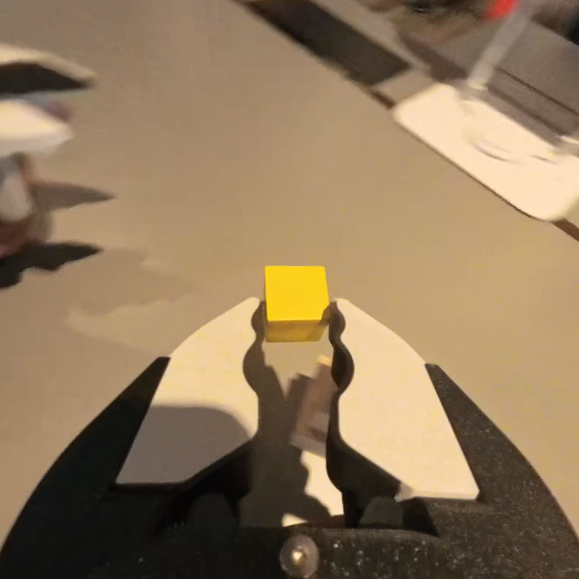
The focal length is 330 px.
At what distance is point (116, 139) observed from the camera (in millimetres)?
364

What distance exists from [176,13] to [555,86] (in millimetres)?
1691

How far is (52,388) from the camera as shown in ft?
0.742

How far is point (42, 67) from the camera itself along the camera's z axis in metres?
0.207

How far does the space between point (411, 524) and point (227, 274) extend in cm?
24.9

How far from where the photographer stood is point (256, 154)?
0.374 meters

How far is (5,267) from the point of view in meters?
0.273

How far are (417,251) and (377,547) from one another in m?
0.308

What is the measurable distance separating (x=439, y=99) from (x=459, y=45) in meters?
1.534

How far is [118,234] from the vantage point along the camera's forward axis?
30.1cm

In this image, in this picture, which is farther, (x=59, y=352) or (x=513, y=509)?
(x=59, y=352)

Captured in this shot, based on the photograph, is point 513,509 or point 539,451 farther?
point 539,451

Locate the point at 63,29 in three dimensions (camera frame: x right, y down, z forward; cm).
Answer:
(-28.2, -32.0, 46.0)

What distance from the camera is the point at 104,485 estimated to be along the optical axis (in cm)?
5.8

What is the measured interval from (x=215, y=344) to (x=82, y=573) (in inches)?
2.24

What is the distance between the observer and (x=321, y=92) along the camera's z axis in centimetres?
44.8

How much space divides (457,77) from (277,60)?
0.258m

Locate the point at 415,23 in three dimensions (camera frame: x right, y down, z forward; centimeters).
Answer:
(116.9, -242.9, 333.9)

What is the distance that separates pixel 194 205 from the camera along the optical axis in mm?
327

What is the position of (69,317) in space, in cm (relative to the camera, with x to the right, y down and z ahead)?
(-16.7, 2.4, 25.5)
